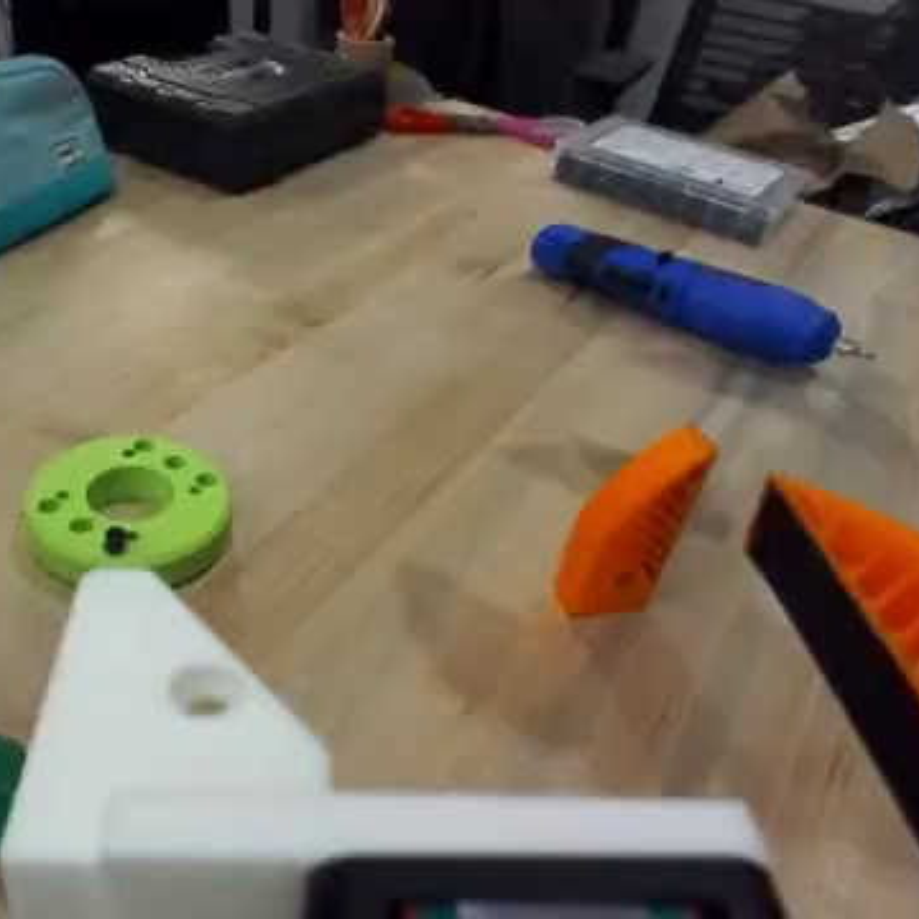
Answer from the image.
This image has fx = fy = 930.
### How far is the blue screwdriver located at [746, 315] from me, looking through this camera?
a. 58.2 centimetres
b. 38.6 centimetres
a.

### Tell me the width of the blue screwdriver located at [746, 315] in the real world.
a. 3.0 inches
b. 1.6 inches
b.

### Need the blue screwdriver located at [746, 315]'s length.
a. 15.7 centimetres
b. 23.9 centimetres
b.

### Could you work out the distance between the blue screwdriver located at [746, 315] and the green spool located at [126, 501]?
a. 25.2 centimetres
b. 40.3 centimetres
b.

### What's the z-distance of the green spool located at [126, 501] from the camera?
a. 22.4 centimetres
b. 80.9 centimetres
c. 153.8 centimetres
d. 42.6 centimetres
d.

